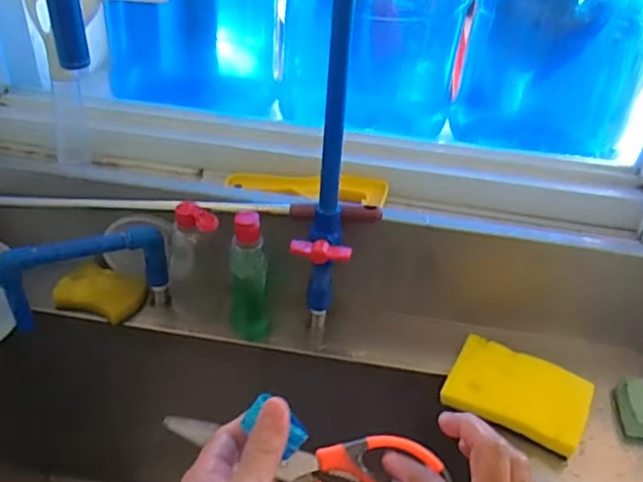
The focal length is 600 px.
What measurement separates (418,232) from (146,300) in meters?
0.353

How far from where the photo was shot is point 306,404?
119.1 centimetres

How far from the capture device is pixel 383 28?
821 millimetres

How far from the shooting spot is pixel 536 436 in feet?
2.056

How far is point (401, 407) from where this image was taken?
2.885 feet

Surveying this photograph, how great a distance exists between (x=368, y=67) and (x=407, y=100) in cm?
7.7

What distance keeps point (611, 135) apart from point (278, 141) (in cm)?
48.2

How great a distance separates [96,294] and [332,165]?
349mm

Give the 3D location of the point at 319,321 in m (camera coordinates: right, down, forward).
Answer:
(-0.003, 0.101, 0.745)

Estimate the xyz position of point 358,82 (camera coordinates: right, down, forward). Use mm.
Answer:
(53, -229, 864)

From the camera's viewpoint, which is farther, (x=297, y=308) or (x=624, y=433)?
(x=297, y=308)

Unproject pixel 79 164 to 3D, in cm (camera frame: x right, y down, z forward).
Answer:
(-30.8, -9.8, 76.2)

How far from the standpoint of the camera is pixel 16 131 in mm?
813

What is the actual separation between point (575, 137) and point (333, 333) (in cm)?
47.4

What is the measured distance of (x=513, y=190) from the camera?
808 millimetres

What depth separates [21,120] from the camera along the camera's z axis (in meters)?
0.801

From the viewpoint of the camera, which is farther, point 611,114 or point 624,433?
point 611,114

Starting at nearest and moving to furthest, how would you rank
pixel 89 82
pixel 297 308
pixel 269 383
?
pixel 297 308
pixel 89 82
pixel 269 383

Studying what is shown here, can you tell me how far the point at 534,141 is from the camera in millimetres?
926

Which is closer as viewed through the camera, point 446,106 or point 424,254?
point 424,254

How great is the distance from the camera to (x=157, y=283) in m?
0.751

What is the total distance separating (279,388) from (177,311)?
1.707 feet

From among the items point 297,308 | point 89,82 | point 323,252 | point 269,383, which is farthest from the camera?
point 269,383
